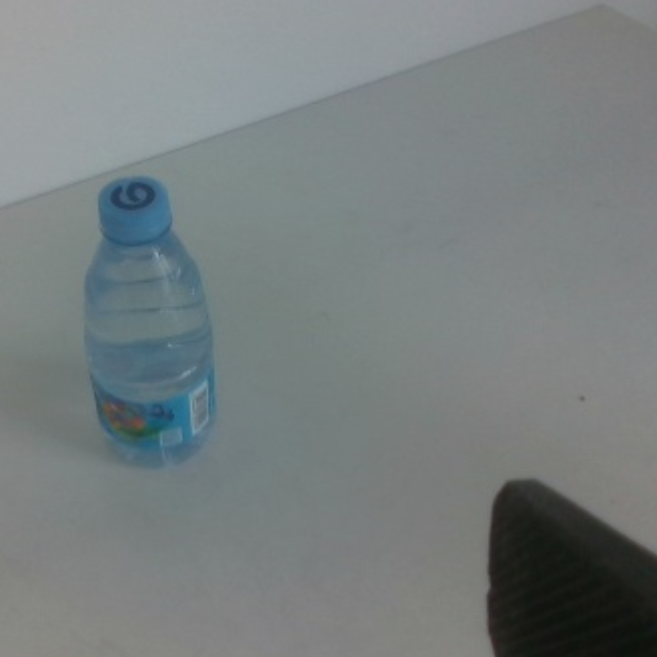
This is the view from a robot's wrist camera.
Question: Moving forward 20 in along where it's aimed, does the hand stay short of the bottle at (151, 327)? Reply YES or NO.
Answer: NO

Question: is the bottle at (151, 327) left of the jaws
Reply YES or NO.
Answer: YES

